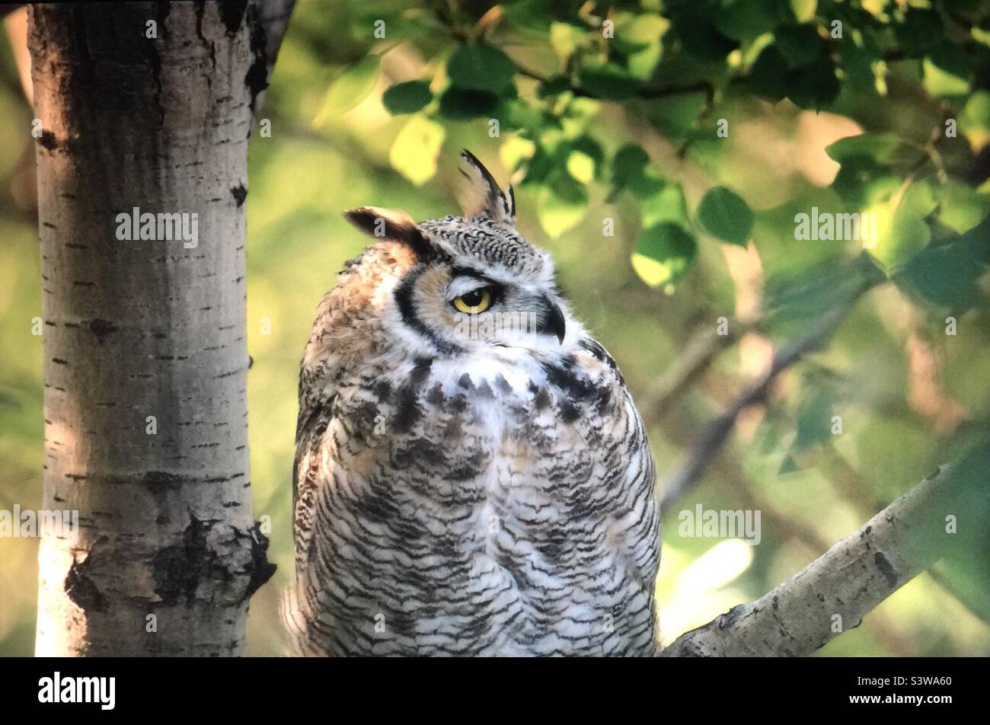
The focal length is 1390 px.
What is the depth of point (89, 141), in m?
0.823
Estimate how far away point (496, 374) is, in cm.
98.5
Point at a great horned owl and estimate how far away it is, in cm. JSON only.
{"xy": [466, 452], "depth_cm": 96.0}
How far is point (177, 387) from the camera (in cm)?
85.2
